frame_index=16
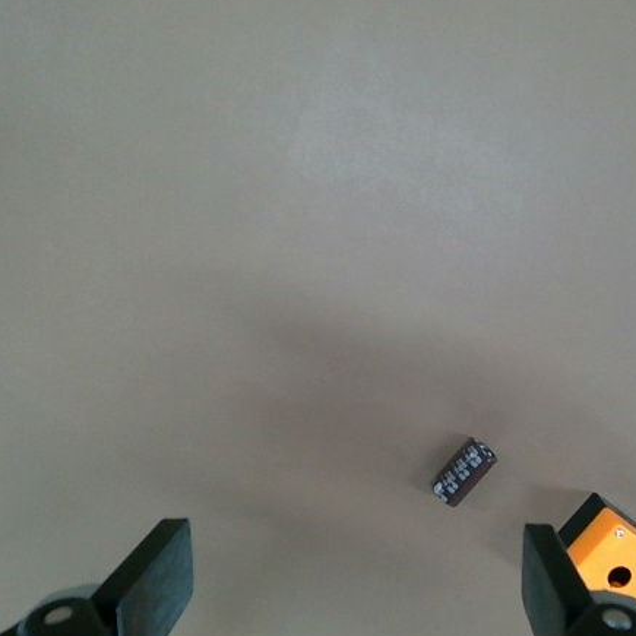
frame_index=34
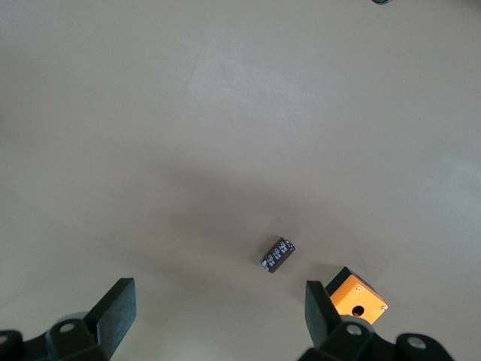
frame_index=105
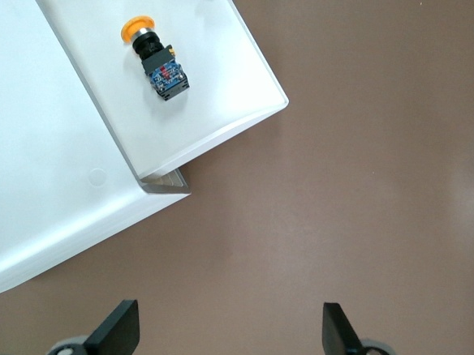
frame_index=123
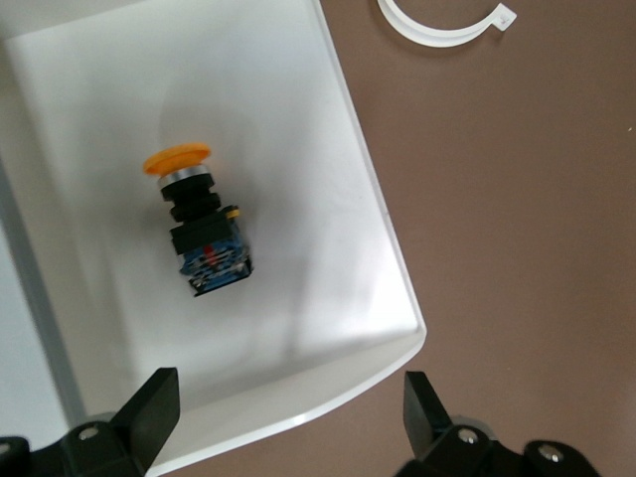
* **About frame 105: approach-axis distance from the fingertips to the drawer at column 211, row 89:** 210 mm
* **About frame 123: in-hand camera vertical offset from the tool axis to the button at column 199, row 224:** 62 mm up
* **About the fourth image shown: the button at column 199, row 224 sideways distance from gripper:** 55 mm left
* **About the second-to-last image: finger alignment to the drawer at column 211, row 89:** 36 mm left and 157 mm up
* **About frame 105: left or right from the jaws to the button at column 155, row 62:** left
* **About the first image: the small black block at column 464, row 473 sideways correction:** 73 mm right
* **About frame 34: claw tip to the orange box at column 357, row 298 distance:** 407 mm
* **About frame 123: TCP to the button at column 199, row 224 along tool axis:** 53 mm
